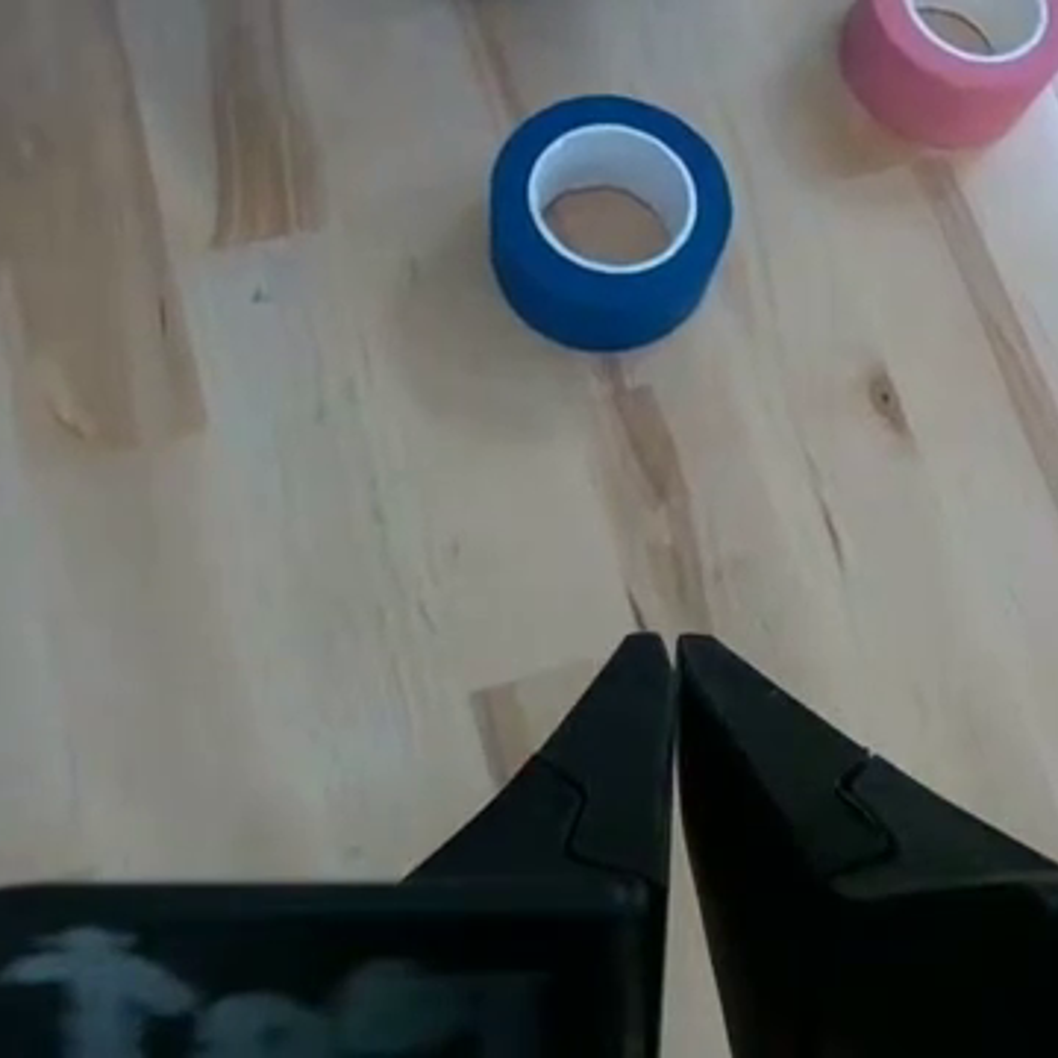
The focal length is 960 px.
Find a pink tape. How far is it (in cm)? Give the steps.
Location: (959, 63)
Edges: (844, 76), (1056, 76)
Size in the image = 1056 - 844 = 212 px
True size ~ 5.8 cm
Depth = focal length * true size / size in the image = 960 * 5.8 / 212 = 26.3 cm
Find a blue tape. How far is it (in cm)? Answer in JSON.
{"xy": [606, 218], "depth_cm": 26.3}
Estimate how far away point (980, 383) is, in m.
0.263
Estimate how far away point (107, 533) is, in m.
0.225
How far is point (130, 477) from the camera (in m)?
0.229
